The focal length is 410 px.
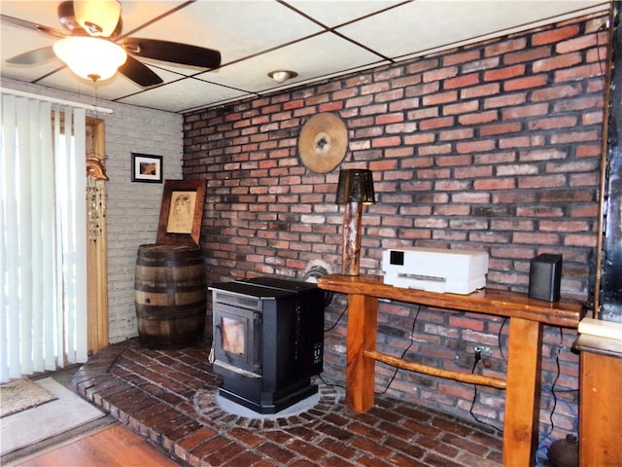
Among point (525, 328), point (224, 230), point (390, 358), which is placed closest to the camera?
point (525, 328)

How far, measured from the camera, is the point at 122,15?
77.1 inches

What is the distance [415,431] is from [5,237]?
301 centimetres

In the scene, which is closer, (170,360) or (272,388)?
(272,388)

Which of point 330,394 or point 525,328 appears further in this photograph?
point 330,394

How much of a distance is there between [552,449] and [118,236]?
11.4ft

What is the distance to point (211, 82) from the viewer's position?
2979 millimetres

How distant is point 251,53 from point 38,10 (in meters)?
1.06

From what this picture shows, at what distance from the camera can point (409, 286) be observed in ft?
7.06

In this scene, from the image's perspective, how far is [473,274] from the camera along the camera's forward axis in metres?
2.03

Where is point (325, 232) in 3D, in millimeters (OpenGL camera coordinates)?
(103, 11, -2994)

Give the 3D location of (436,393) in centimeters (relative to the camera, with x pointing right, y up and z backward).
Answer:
(77, -97, -248)

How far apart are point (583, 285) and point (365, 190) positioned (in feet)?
4.01

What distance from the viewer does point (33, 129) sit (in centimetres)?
298

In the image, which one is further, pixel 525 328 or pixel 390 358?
pixel 390 358

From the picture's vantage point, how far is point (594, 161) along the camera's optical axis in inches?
77.0

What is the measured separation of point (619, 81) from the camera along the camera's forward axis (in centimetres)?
172

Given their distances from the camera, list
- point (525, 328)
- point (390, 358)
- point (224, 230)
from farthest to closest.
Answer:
point (224, 230) > point (390, 358) > point (525, 328)

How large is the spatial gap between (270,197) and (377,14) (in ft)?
5.58

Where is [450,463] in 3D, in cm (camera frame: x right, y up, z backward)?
(67, -111, -197)

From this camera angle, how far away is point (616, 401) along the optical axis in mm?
1643

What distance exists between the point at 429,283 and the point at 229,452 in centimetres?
131

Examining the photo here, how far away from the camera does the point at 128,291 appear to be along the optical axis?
3.73 m
